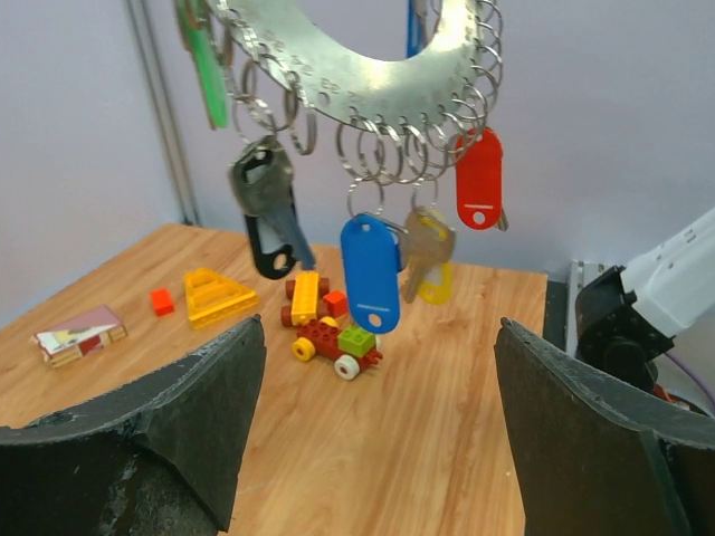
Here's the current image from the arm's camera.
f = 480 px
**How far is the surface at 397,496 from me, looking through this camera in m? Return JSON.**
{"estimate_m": 0.426}

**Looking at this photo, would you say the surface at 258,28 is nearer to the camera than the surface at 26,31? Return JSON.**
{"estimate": true}

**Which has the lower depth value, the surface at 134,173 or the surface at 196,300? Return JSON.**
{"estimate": "surface at 196,300"}

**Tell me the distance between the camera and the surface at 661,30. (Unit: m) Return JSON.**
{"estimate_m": 0.568}

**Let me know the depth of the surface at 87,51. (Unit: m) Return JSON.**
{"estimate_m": 0.756}

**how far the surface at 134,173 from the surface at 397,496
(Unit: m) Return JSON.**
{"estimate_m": 0.719}

